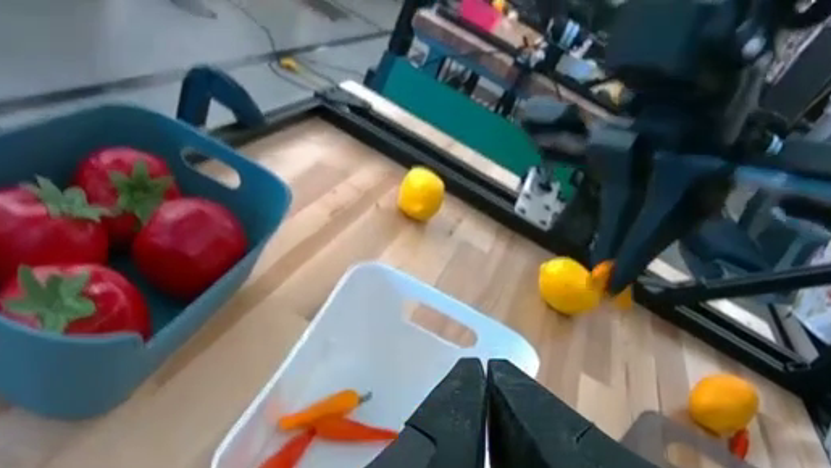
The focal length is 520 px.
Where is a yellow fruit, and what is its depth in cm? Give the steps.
Pixel: (421, 192)
Endpoints: (409, 217), (432, 172)
Span in the image = sqrt((432 - 409)^2 + (217 - 172)^2) = 51 px
Real span ≈ 5.5 cm
Distance from the camera = focal length * real span / span in the image = 520 * 5.5 / 51 = 56.1 cm
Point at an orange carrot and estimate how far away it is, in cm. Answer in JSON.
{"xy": [346, 401], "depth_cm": 33.9}
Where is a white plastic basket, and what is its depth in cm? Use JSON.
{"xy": [363, 349], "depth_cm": 37.5}
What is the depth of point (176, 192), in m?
0.36
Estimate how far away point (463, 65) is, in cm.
166.8
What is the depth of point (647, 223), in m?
0.28
